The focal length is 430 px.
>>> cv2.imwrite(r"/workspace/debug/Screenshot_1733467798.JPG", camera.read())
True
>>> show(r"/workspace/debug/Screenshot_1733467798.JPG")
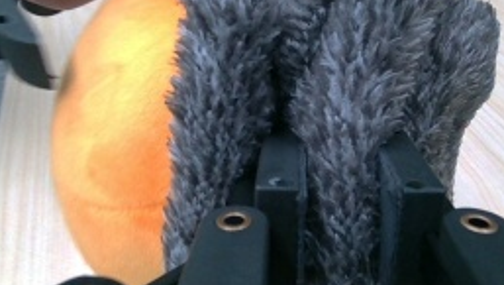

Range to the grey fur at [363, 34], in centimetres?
7.2 centimetres
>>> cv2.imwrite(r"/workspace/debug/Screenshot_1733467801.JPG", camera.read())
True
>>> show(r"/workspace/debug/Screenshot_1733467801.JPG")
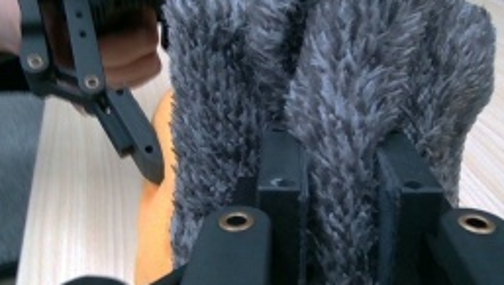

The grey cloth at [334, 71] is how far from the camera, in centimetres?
7.4 centimetres
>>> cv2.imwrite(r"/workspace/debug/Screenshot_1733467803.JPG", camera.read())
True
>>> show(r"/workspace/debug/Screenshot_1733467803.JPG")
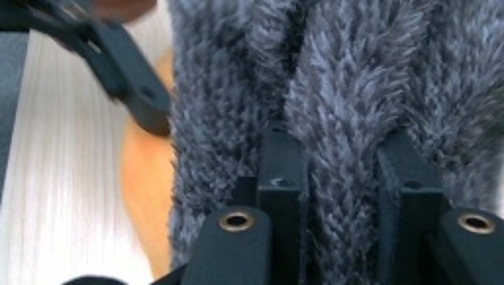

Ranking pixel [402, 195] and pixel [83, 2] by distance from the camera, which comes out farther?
pixel [83, 2]
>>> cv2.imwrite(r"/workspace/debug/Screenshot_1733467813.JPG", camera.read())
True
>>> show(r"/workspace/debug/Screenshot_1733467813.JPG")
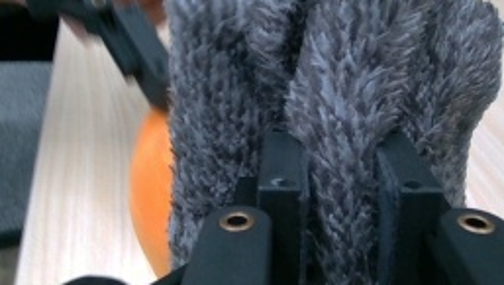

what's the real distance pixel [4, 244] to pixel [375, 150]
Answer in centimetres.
46.8 centimetres
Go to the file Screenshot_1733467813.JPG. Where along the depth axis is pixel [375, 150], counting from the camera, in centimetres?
8.4 centimetres
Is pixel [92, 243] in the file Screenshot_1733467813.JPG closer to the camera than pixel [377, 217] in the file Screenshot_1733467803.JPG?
no
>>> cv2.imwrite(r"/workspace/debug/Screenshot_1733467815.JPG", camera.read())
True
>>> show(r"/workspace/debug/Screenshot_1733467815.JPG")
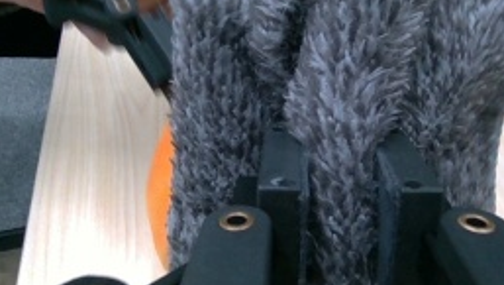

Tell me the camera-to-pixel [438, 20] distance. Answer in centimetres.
8.7 centimetres
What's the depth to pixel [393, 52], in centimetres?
8.3 centimetres
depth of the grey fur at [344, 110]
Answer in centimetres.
8.4 centimetres
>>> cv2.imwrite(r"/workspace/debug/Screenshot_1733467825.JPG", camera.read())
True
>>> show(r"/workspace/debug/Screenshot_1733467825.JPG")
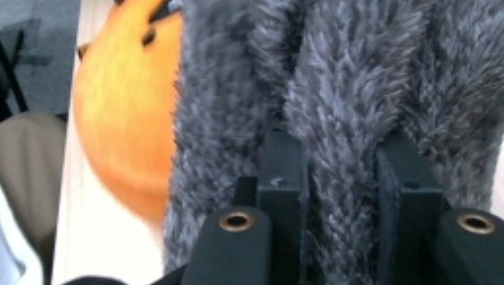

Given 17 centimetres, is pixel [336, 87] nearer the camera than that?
yes
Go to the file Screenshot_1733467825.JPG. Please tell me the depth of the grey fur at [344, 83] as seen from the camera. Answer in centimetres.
8.0 centimetres
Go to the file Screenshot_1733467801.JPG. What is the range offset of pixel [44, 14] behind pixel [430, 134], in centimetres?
9.9 centimetres
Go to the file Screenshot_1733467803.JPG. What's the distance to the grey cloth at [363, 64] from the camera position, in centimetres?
7.7 centimetres
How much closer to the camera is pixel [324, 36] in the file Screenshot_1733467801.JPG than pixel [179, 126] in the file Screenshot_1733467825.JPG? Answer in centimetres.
2.1 centimetres
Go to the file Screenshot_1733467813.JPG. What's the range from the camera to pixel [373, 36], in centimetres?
8.0 centimetres
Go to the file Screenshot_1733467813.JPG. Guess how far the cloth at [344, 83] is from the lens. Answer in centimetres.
8.2 centimetres
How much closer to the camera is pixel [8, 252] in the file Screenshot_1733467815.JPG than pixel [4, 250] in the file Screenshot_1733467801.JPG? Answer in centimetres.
71.9 centimetres
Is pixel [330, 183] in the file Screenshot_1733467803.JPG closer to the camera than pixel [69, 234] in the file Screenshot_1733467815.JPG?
yes
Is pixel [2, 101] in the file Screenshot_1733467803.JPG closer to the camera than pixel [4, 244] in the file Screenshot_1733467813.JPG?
no
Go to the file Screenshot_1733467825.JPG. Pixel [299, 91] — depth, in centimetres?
8.5 centimetres
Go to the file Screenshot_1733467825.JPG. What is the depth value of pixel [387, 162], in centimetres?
7.9 centimetres
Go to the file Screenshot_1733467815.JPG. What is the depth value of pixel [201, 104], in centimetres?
9.2 centimetres
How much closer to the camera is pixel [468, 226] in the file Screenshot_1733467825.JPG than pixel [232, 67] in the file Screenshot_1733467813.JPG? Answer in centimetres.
2.0 centimetres
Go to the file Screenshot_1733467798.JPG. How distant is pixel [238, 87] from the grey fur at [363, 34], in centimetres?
2.4 centimetres
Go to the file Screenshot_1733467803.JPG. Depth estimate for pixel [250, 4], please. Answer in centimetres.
8.1 centimetres
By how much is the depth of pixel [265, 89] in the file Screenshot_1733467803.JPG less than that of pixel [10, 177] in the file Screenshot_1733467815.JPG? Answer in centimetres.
111.4 centimetres
